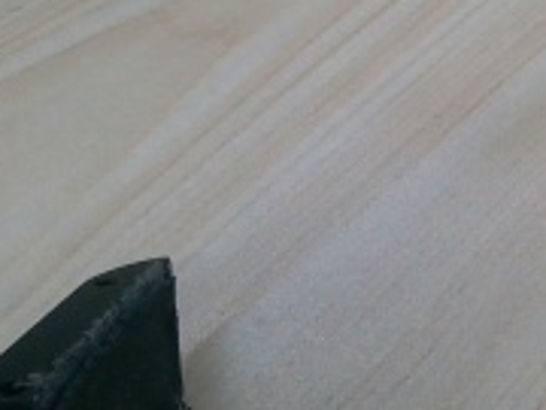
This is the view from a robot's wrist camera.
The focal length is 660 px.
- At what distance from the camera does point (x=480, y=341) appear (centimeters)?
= 10.9
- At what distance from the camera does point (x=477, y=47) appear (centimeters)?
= 14.4
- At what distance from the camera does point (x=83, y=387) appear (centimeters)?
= 7.0
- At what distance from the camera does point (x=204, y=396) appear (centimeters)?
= 11.3
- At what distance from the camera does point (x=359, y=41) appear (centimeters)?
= 15.0
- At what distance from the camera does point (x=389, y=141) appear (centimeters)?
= 13.5
